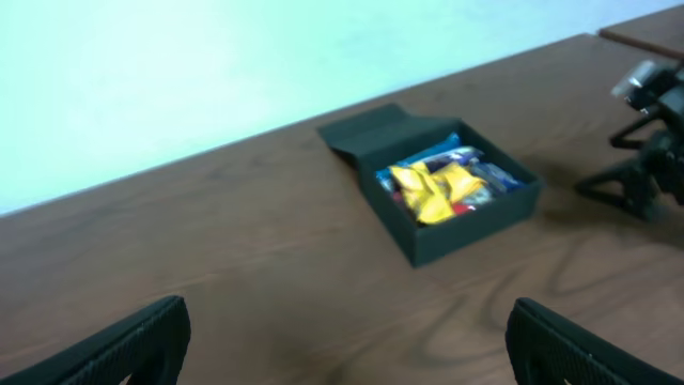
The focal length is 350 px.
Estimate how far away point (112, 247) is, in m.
0.58
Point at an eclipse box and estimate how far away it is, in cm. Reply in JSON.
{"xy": [417, 133], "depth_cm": 58.4}
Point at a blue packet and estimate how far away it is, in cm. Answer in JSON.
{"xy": [452, 142], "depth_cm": 58.8}
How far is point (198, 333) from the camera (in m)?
0.45
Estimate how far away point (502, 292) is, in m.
0.44
